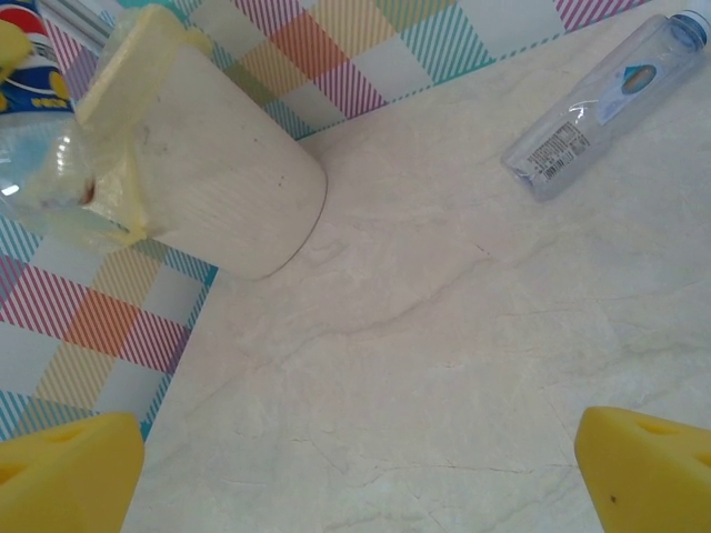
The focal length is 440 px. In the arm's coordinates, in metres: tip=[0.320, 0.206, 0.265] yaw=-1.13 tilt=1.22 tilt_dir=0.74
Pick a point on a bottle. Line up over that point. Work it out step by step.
Bottle: pixel (623, 89)
Going straight down, the gripper lands: below the image
Error right in the image ≈ 0.107 m
Error up in the image ≈ 0.293 m
Image right, in the arm's axes = (cos(yaw), sin(yaw)) = (cos(-1.13), sin(-1.13)) = (0.427, -0.904)
Image up, in the arm's axes = (-sin(yaw), cos(yaw)) = (0.904, 0.427)
Move = error right × image right + error up × image up = 0.107 × (0.427, -0.904) + 0.293 × (0.904, 0.427) = (0.311, 0.028) m
Goal = tip + move = (0.320, 0.206) + (0.311, 0.028) = (0.631, 0.234) m
Distance to move = √(0.311² + 0.028²) = 0.312 m
Already lined up (within 0.02 m)? 0.312 ≥ 0.02, so no
